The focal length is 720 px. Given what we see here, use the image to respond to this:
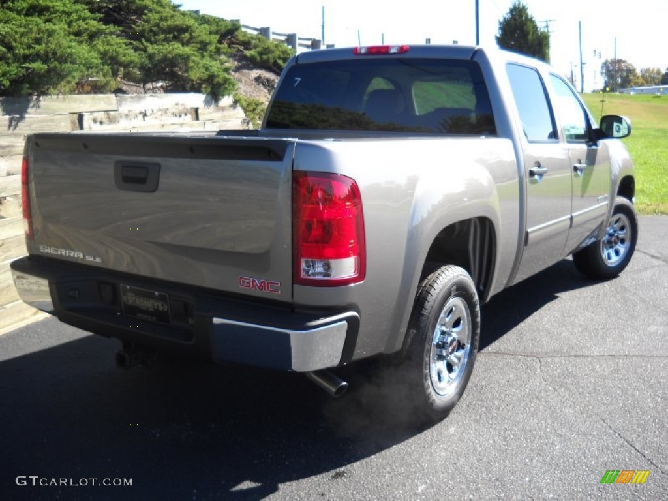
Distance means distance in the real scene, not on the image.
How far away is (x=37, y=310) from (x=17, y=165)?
3.65 ft

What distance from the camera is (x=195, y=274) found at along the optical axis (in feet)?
10.4

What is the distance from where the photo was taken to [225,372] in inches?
176

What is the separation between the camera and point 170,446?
11.6 ft

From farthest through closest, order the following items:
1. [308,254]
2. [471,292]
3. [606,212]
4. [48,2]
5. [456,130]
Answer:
[48,2]
[606,212]
[456,130]
[471,292]
[308,254]

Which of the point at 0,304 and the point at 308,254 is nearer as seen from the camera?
the point at 308,254

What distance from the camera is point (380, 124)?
4801 mm

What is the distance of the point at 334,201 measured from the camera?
2891 millimetres

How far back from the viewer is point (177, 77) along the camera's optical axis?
913cm

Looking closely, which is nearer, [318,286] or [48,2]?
[318,286]

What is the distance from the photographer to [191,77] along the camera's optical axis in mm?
8734

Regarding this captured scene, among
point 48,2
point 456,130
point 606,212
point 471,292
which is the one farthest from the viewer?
point 48,2

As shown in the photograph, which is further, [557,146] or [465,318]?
[557,146]

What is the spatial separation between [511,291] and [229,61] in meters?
6.35

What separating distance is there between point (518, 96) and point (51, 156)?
115 inches

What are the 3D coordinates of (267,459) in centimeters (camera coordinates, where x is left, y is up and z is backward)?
(32, -100, -343)

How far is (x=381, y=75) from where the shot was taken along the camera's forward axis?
4.86 m

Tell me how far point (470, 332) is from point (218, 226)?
165 cm

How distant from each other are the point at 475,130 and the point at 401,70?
703 mm

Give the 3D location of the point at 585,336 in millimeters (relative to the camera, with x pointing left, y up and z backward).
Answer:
(-1813, -623, -5180)

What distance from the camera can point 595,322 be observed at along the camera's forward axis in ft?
18.0

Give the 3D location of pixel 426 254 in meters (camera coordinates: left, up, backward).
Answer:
(-0.44, -0.02, -3.42)

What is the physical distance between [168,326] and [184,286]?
20 cm
